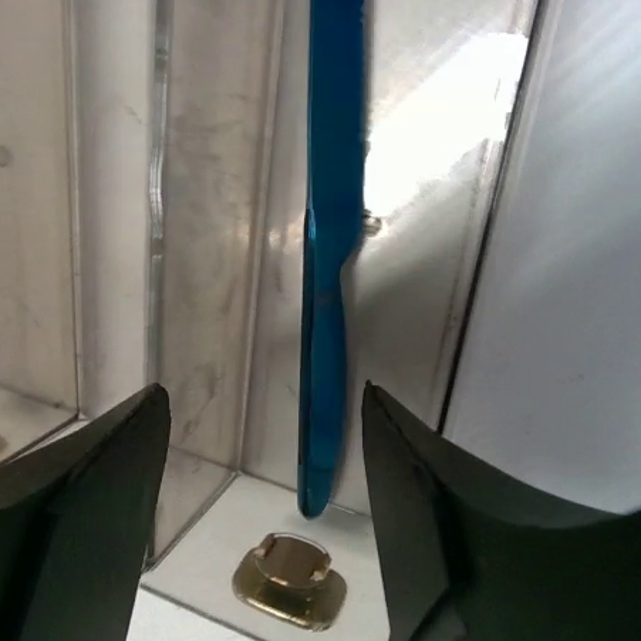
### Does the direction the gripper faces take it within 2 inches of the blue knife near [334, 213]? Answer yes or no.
yes

